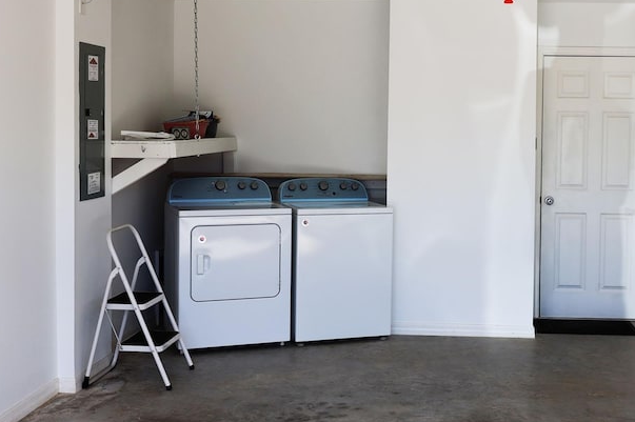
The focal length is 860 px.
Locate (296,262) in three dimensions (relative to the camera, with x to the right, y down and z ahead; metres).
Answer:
(-0.14, 0.35, 5.90)

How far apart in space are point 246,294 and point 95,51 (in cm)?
187

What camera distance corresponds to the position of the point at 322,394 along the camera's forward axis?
4.85 m

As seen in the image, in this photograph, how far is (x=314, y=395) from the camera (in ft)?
15.9

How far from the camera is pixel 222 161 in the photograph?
6957 millimetres

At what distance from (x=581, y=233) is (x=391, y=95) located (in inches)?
76.7

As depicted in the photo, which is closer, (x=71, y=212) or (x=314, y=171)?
(x=71, y=212)

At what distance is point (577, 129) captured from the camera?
6763 millimetres

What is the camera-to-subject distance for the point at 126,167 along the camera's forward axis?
591 cm

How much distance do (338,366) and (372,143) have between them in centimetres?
217

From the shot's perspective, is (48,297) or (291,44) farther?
(291,44)

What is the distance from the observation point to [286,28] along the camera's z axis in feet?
22.6

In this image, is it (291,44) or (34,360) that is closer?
(34,360)

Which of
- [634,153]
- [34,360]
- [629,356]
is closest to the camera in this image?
[34,360]

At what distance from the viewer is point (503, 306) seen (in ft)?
20.5

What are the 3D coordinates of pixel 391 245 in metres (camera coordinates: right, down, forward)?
(0.52, 0.25, 6.09)

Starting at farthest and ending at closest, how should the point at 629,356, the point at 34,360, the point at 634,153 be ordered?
the point at 634,153
the point at 629,356
the point at 34,360

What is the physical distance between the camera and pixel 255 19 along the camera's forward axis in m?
6.90

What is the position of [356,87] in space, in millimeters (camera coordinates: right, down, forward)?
(314, -992, 6932)

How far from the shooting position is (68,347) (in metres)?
4.75

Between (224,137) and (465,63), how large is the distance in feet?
6.44

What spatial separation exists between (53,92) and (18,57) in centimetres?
43

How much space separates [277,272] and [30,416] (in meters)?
1.97
